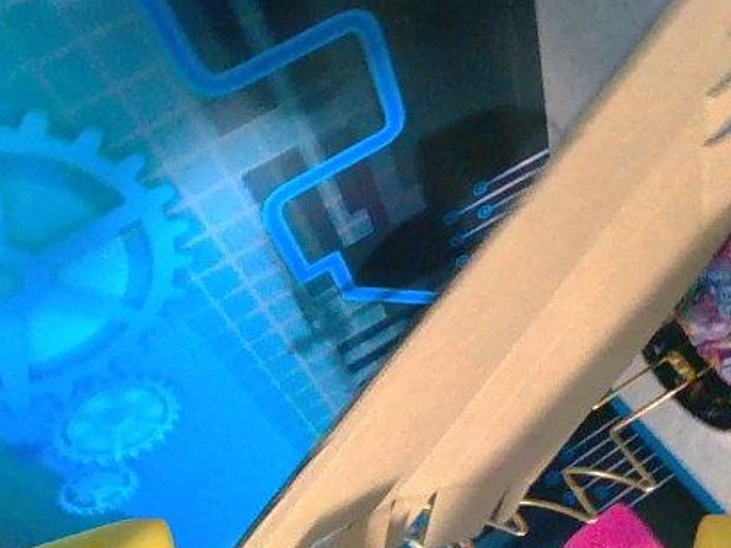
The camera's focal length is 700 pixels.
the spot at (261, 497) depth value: 898 mm
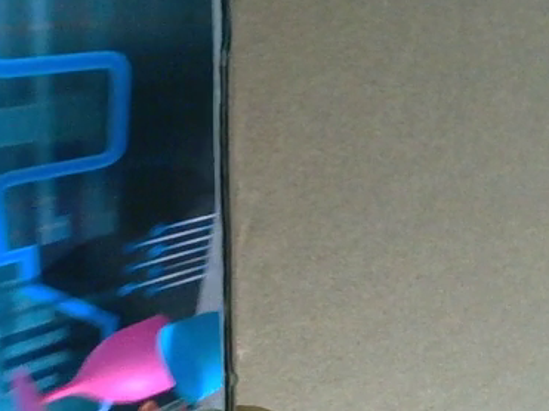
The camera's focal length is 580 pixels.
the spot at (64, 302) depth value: 701 mm
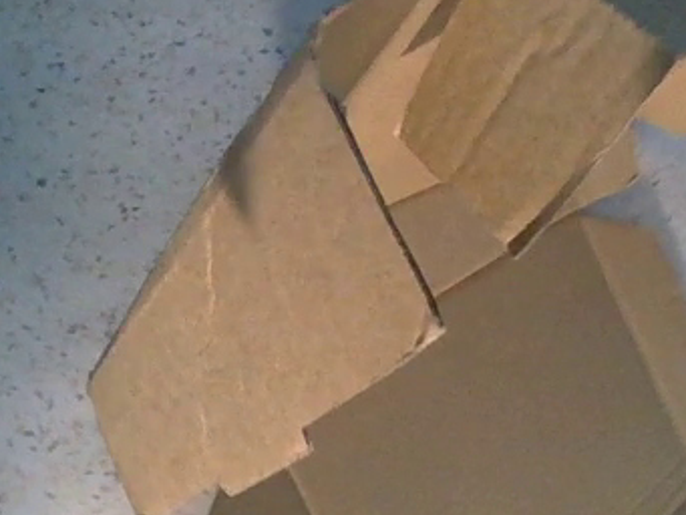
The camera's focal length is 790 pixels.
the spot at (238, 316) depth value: 128 mm
